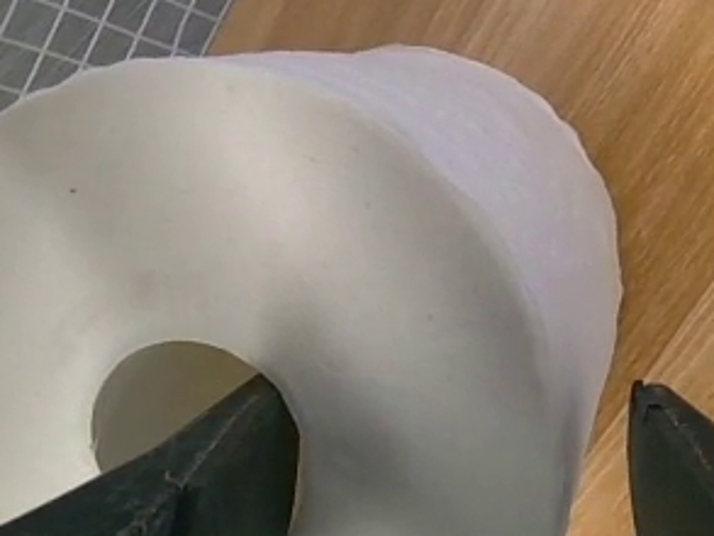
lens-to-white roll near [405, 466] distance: 13.1 cm
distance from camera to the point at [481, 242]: 12.0 cm
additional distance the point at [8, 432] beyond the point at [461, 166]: 2.0 cm
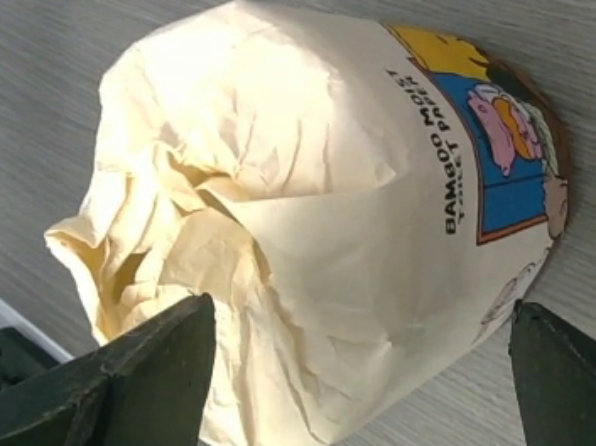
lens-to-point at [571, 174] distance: 21.5 cm
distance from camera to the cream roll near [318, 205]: 13.4 cm
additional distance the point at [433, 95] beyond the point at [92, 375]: 5.9 cm
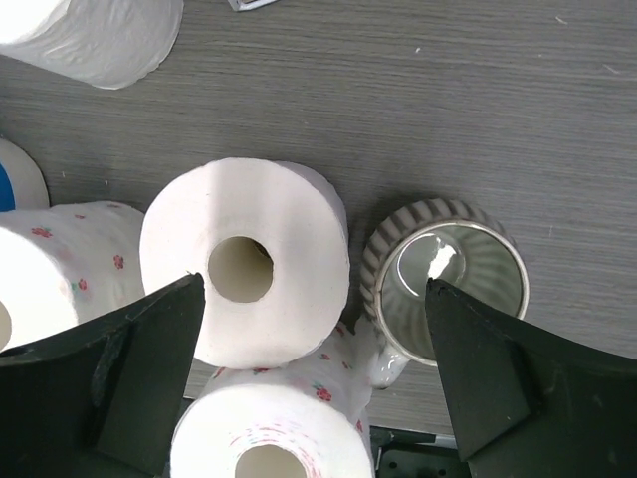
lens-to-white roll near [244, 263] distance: 21.6 cm
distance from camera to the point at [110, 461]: 8.6 cm
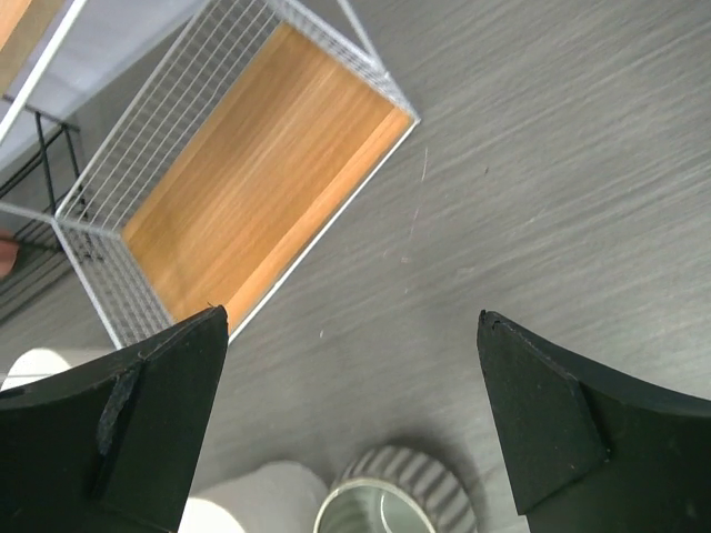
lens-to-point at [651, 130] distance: 29.1 cm
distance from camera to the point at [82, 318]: 49.3 cm
